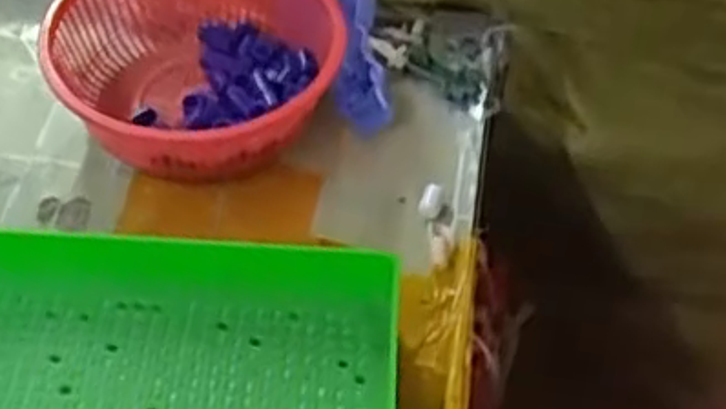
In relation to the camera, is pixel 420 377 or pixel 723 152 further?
pixel 723 152

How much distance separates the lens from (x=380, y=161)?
506mm

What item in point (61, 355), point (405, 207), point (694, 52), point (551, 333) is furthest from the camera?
point (551, 333)

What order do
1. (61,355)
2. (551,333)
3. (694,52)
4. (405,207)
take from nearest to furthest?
(61,355)
(405,207)
(694,52)
(551,333)

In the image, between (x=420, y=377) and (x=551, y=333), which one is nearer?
(x=420, y=377)

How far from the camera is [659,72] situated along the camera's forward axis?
58.8 cm

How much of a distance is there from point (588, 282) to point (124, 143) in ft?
1.043

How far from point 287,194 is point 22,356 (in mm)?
141

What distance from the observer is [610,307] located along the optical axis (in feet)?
2.201

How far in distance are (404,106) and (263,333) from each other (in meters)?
0.154

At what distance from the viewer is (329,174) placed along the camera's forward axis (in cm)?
49.9

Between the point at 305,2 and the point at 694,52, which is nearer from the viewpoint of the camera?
the point at 305,2

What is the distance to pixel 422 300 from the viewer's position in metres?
0.458

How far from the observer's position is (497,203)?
24.28 inches

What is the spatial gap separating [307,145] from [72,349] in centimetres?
15.3

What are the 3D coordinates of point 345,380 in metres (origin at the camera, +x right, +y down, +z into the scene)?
(-0.007, 0.068, 0.416)

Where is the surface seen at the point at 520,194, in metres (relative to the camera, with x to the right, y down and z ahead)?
(0.088, -0.006, 0.612)

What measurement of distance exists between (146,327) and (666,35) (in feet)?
1.026

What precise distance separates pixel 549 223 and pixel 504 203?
0.094 ft

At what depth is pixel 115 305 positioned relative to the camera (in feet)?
1.414

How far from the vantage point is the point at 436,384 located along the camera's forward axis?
42.7 cm

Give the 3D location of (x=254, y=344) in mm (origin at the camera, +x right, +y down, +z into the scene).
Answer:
(-43, 55, 423)

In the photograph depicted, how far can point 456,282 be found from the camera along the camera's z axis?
0.460 m
